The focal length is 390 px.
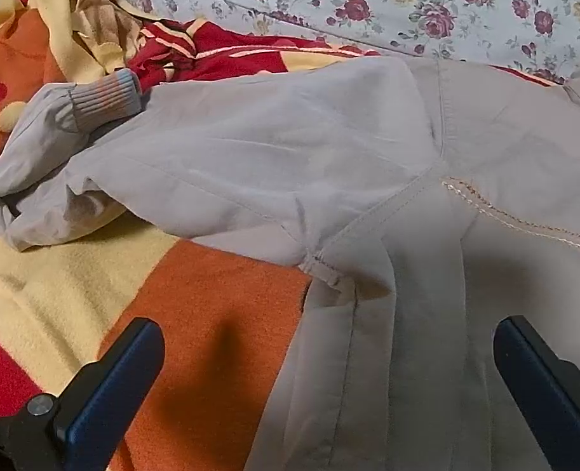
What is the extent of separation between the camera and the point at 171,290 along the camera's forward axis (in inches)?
6.89

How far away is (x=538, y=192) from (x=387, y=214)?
10.1 cm

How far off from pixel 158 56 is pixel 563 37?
39.0cm

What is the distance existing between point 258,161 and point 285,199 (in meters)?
0.02

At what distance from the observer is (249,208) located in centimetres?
13.8

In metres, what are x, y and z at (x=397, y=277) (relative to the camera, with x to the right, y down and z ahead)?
(0.036, 0.014, 0.128)

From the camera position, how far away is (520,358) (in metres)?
0.09

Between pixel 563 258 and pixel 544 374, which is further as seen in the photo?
pixel 563 258

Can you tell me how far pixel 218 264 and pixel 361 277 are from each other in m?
0.08

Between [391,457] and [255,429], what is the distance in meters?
0.05

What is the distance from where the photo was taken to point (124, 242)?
194 mm

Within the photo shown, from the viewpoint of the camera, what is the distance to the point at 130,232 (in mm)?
198

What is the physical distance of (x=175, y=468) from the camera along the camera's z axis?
0.12 m

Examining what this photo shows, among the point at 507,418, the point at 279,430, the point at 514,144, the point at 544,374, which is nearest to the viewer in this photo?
the point at 544,374

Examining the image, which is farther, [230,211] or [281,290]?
[281,290]

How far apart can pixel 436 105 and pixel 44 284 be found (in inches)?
10.16

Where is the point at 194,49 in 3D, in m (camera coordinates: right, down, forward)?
(-0.105, -0.192, 0.369)

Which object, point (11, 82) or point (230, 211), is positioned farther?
point (11, 82)

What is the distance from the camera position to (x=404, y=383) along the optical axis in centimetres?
11.0

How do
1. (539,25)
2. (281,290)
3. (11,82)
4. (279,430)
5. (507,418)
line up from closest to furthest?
(507,418), (279,430), (281,290), (539,25), (11,82)

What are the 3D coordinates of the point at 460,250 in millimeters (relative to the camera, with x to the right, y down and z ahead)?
(63, 6, 136)

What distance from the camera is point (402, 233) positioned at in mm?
139

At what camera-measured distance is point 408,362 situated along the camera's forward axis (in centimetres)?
11.3
